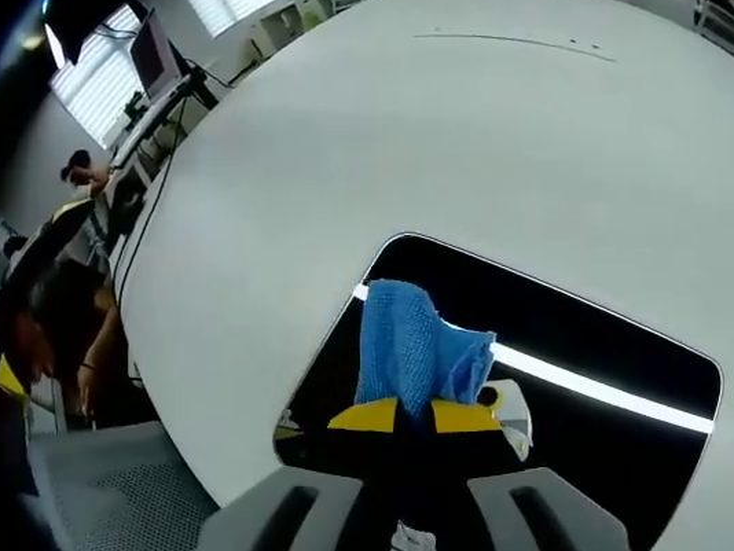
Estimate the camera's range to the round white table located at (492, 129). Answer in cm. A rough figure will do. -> 19 cm
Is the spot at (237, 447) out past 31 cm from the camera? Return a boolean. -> false
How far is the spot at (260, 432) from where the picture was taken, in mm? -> 158 mm
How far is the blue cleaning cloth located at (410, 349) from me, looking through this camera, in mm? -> 108 mm
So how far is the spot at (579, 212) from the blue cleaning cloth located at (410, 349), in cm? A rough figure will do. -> 14 cm
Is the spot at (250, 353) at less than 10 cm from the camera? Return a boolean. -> false
